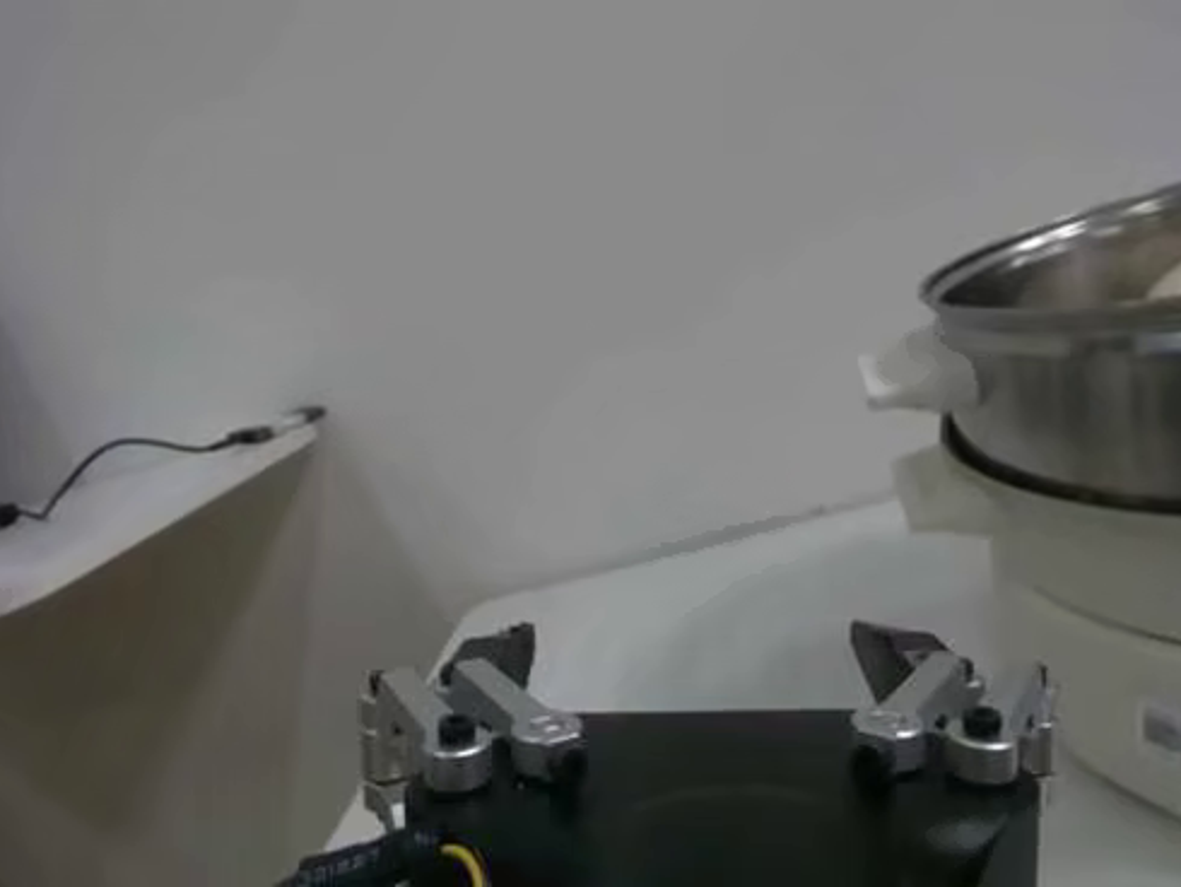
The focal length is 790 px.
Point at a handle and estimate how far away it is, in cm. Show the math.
Position in the image: (917, 374)
Edges: (866, 388), (966, 361)
Size in pixels = √((966 − 866)² + (388 − 361)²) = 104 px
Physical size ≈ 4.2 cm
Distance from the camera = focal length × physical size ÷ size in pixels = 790 × 4.2 ÷ 104 = 31.9 cm
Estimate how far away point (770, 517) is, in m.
0.728
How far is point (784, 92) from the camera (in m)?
0.618
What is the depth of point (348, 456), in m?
0.745
